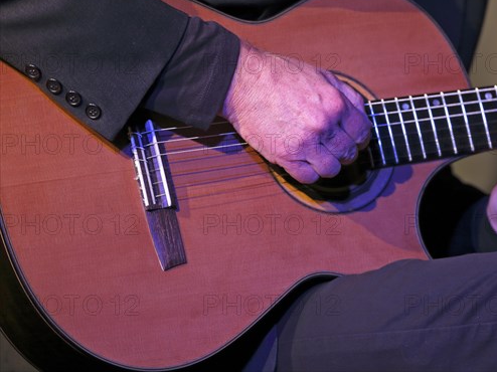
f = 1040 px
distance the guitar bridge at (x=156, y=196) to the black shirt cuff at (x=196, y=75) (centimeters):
12
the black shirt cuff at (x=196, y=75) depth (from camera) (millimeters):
963
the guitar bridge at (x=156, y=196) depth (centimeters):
96
